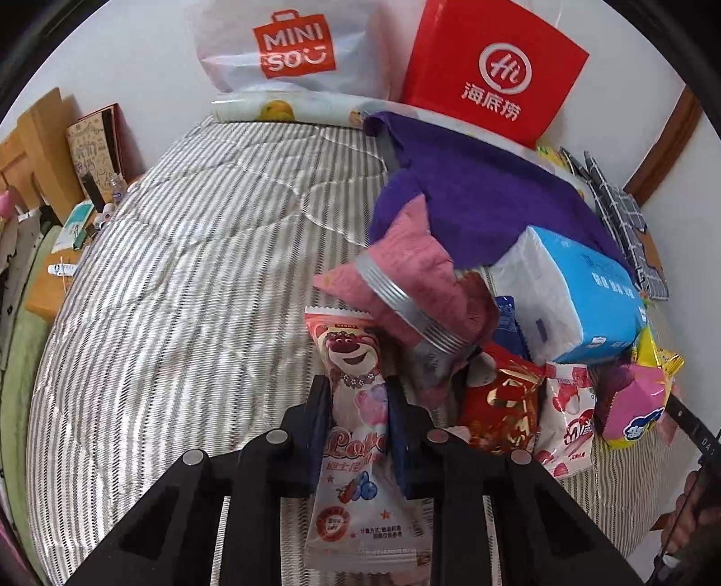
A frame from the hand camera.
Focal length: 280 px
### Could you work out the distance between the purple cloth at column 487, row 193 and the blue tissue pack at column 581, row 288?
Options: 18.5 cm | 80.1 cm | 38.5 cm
18.5 cm

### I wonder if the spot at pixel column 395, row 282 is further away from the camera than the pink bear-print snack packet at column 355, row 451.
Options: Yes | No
Yes

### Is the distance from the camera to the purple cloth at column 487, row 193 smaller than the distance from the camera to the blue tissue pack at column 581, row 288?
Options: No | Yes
No

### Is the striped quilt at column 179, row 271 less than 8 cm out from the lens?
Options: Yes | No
No

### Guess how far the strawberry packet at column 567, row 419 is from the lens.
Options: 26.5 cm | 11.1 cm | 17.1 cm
11.1 cm

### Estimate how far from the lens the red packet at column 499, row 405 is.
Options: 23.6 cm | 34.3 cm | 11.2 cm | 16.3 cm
11.2 cm

